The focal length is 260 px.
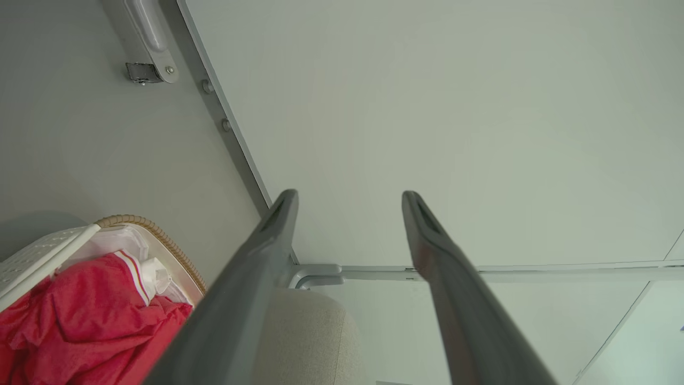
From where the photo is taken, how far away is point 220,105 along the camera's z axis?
0.678 metres

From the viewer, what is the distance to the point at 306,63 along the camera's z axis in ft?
1.836

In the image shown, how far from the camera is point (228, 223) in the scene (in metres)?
0.732

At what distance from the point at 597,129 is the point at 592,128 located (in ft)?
0.034

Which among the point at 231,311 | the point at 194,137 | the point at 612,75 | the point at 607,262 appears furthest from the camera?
the point at 607,262

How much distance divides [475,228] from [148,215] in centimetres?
81.1

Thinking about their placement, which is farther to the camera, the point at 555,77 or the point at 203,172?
the point at 203,172

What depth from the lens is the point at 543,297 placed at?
86.3 centimetres

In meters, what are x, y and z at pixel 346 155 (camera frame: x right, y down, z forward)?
(0.009, -0.072, 0.678)

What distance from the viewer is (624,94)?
0.469m

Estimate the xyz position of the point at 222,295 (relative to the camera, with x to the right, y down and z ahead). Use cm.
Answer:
(-3.0, 2.8, 6.4)

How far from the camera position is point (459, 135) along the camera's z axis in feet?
1.943

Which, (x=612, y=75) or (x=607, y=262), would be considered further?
(x=607, y=262)

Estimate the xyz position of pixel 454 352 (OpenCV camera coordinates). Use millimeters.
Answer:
(27, 41, 62)

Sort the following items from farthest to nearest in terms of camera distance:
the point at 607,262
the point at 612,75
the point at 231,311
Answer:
the point at 607,262, the point at 612,75, the point at 231,311

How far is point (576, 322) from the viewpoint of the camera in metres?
0.922

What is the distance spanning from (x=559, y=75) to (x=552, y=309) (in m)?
0.852

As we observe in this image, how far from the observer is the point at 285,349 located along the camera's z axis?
54.8 centimetres

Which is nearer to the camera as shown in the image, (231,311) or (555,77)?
(231,311)

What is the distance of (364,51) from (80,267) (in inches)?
22.58

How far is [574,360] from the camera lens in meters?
1.032

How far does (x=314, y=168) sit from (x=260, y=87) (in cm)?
24.2

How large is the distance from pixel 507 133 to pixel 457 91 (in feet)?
0.493
